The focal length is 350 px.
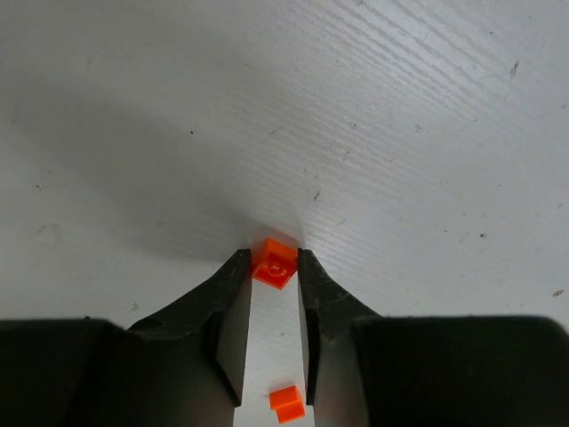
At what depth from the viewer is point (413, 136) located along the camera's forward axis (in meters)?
0.135

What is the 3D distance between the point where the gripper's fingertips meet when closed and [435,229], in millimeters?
74

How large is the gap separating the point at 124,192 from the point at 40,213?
3.2 centimetres

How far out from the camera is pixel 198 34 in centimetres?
10.9

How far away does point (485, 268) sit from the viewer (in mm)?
173

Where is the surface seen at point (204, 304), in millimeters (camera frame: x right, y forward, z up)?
(-21, 86, -21)

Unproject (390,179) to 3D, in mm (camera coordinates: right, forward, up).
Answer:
(42, 142, 16)

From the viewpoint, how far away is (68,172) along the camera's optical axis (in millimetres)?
123

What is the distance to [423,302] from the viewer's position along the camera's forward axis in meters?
0.177

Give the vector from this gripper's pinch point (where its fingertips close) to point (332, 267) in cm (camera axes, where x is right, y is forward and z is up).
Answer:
(2.6, 0.9, -0.6)

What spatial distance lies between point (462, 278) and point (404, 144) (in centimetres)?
8.2

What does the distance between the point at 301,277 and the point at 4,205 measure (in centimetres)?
11.2

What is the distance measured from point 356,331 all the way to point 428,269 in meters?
0.146

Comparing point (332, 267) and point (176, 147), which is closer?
point (176, 147)

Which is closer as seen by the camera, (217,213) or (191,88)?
(191,88)

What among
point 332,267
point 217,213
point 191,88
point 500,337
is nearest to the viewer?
point 500,337

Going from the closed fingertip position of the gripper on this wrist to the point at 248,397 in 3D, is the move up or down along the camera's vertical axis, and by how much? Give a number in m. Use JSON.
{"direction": "down", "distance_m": 0.083}

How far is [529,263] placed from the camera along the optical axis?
0.576ft

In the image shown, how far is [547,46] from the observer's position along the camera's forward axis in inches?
4.96

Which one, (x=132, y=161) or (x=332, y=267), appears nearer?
(x=132, y=161)

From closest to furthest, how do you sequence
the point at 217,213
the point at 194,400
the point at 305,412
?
the point at 194,400
the point at 217,213
the point at 305,412

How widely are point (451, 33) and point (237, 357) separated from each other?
12.8 cm

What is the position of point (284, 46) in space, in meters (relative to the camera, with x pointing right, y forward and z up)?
(-0.001, 0.114, 0.057)

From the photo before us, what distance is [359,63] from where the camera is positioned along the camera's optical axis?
0.393 feet

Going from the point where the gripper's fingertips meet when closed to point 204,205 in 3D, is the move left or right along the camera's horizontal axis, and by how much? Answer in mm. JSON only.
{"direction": "left", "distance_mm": 27}

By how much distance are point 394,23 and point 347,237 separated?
8.3 centimetres

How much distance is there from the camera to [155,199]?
13.2 centimetres
